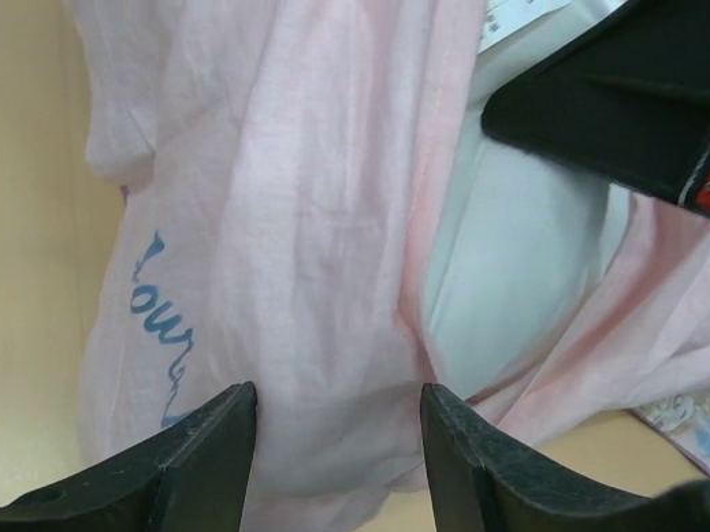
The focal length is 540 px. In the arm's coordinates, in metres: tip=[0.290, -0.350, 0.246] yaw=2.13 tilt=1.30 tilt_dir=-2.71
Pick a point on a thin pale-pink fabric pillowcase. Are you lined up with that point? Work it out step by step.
Thin pale-pink fabric pillowcase: pixel (287, 274)
Going straight down, the gripper lands at: (338, 394)
Offset right in the image ≈ -0.018 m
Offset up in the image ≈ 0.029 m
Image right, in the arm's axes = (cos(yaw), sin(yaw)) = (cos(2.13), sin(2.13)) = (-0.531, 0.848)
Image up, in the arm's axes = (-sin(yaw), cos(yaw)) = (-0.848, -0.531)
Move = offset right × image right + offset up × image up = -0.018 × (-0.531, 0.848) + 0.029 × (-0.848, -0.531) = (-0.015, -0.031) m
Target = tip + move = (0.290, -0.350) + (-0.015, -0.031) = (0.275, -0.381) m
Distance to move = √((-0.015)² + (-0.031)²) = 0.034 m
Lined up (within 0.02 m)? 0.034 ≥ 0.02, so no
